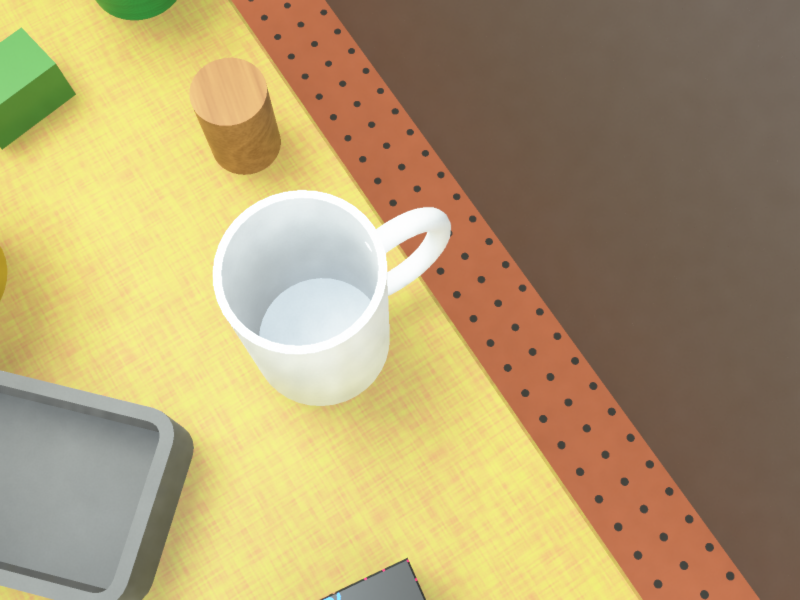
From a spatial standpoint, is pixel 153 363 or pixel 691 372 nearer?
pixel 153 363

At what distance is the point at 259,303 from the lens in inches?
15.87

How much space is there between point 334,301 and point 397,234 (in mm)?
86

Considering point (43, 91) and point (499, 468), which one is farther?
point (43, 91)

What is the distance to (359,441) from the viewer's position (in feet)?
1.327

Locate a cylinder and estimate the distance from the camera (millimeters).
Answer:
(236,115), 401 millimeters

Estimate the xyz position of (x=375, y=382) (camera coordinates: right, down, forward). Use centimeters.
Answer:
(-1.2, 3.9, 41.3)

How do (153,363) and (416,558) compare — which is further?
(153,363)

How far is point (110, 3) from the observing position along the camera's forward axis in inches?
18.09

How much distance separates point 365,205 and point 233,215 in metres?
0.066

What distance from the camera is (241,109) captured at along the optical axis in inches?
15.81

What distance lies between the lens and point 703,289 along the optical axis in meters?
0.747

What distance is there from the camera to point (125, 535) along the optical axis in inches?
15.30

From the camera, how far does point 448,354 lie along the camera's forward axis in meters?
0.417

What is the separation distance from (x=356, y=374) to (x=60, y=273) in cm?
16.4

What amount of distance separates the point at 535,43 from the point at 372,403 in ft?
1.566

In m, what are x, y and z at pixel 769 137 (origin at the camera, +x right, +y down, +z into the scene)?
(0.237, -0.104, 0.563)

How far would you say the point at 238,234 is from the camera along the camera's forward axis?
337 mm
